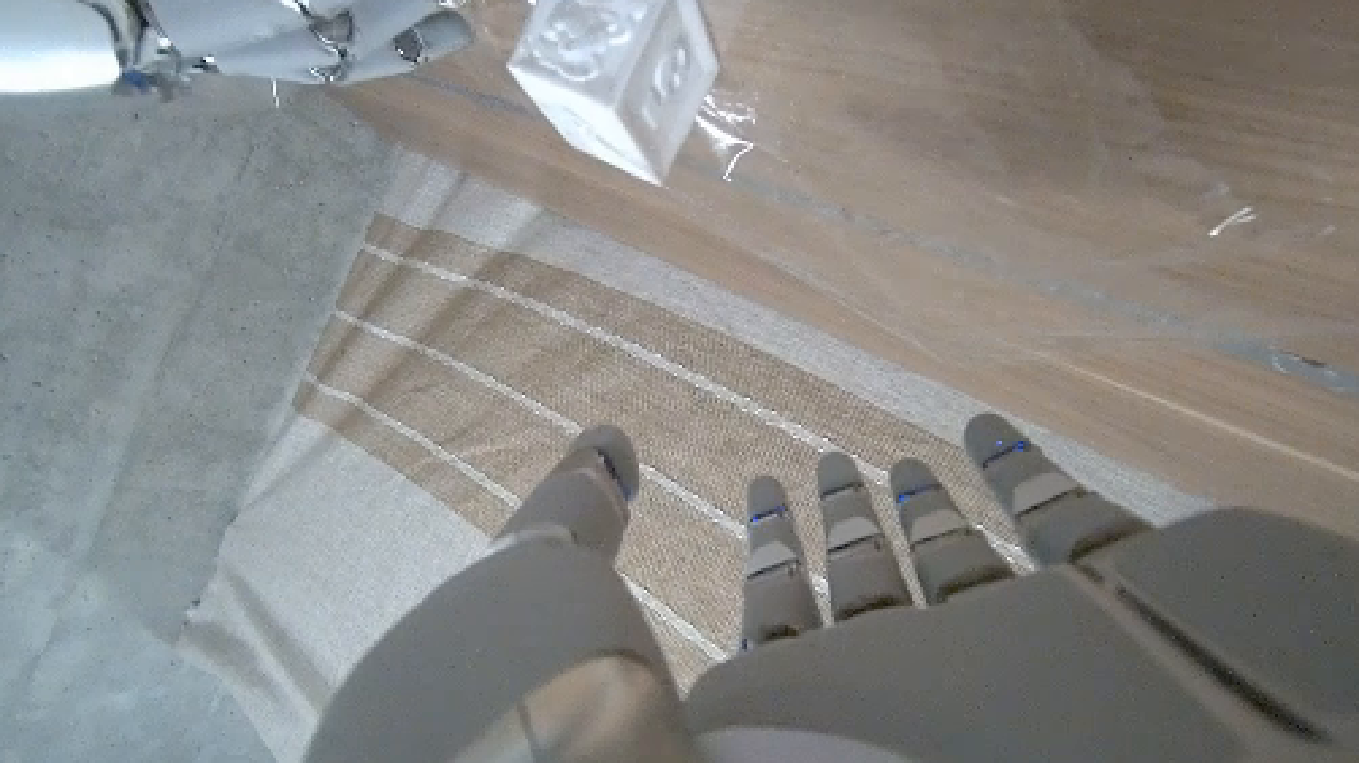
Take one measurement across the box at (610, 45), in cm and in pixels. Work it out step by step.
Real size ≈ 6.8 cm
Endpoints: (536, 10), (708, 91)
Size in the image = √((708 - 536)² + (91 - 10)²) = 190 px
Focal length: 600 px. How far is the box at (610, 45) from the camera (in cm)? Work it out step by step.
Distance = focal length × real size / size in the image = 600 × 6.8 / 190 = 21.5 cm
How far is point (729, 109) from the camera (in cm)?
30.0
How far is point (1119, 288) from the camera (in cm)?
25.2
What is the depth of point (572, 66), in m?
0.216
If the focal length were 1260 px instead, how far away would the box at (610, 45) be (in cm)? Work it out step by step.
Distance = focal length × real size / size in the image = 1260 × 6.8 / 190 = 45.1 cm
